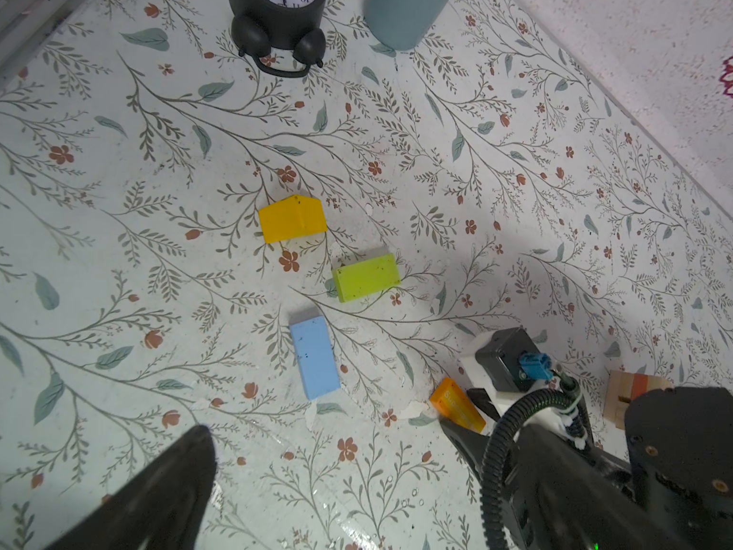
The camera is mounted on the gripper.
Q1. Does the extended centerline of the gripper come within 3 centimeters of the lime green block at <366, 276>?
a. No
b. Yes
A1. a.

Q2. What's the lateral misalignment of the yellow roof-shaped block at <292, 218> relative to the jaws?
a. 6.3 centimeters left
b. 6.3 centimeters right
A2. a.

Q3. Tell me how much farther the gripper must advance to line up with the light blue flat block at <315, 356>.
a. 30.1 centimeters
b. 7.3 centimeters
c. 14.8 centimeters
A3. c.

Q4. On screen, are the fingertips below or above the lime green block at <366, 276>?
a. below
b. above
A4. a.

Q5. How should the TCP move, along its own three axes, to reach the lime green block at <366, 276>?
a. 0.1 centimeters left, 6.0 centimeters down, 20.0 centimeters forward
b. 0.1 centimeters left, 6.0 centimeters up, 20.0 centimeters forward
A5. a.

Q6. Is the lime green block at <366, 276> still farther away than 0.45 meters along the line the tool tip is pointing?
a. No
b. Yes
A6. a.

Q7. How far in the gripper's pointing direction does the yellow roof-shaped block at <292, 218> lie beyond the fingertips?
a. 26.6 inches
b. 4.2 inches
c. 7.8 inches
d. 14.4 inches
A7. c.

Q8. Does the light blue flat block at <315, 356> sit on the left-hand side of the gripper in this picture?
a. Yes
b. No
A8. a.

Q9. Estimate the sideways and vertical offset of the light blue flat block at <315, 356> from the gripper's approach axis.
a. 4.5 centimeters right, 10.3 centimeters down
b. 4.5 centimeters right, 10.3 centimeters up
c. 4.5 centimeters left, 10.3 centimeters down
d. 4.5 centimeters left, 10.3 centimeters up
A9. c.

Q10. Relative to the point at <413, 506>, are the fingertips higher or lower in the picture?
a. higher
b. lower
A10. a.

